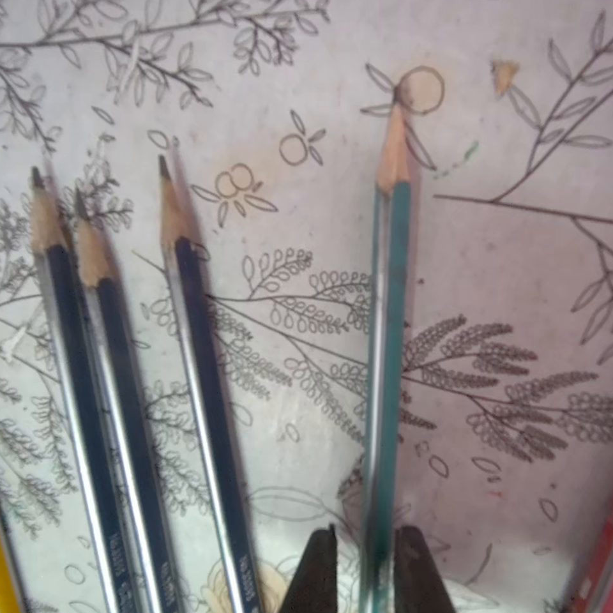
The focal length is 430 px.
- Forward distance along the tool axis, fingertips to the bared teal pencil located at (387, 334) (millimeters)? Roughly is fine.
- 16 mm
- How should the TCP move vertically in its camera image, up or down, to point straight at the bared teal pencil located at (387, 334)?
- Up
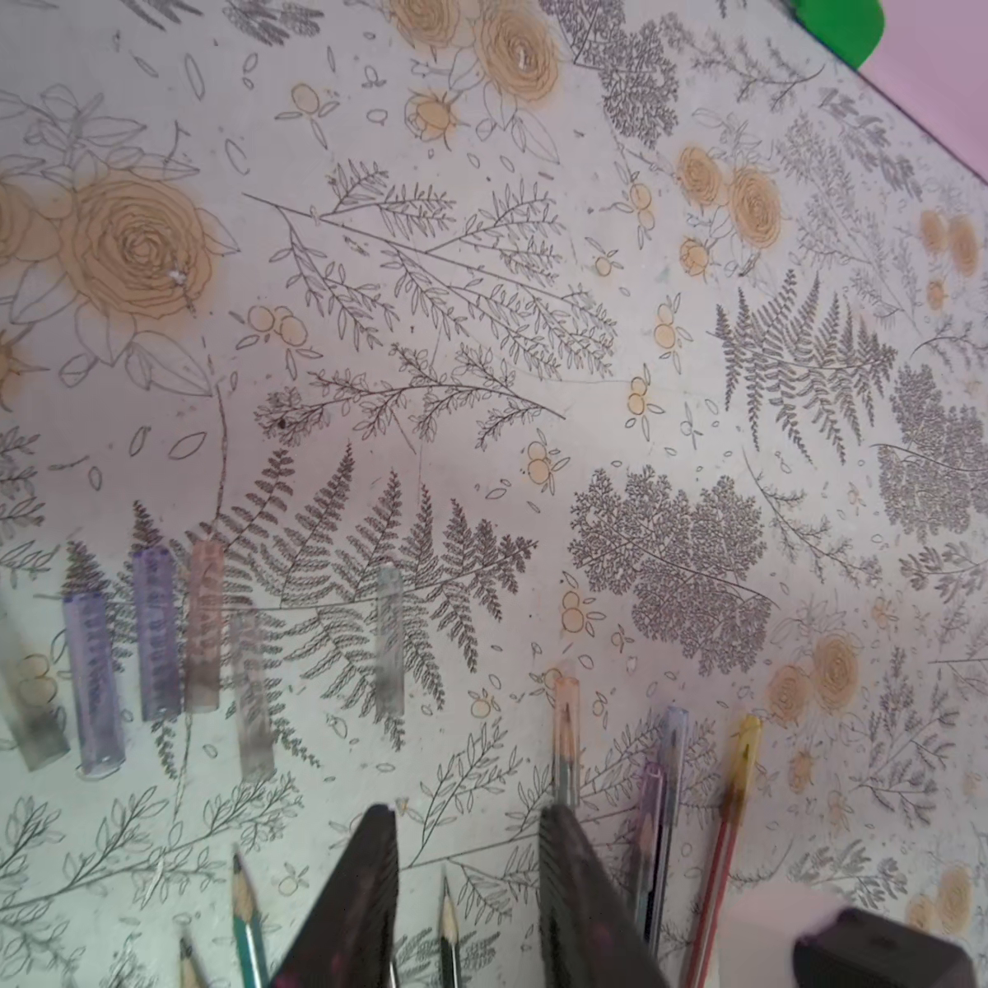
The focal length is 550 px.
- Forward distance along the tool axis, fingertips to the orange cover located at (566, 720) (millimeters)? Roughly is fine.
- 101 mm
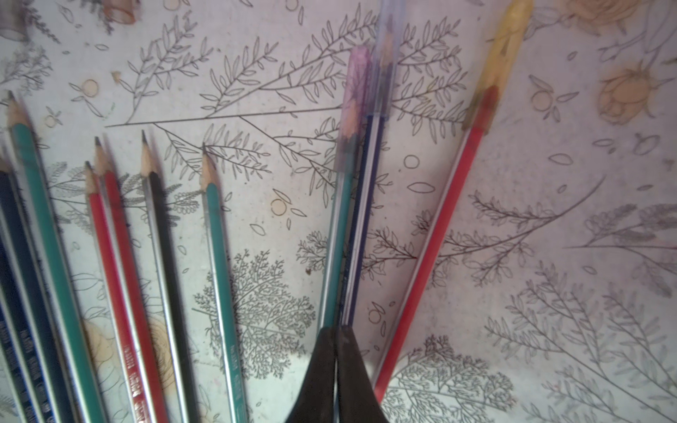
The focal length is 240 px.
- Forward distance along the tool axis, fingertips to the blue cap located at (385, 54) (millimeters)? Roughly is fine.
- 55 mm
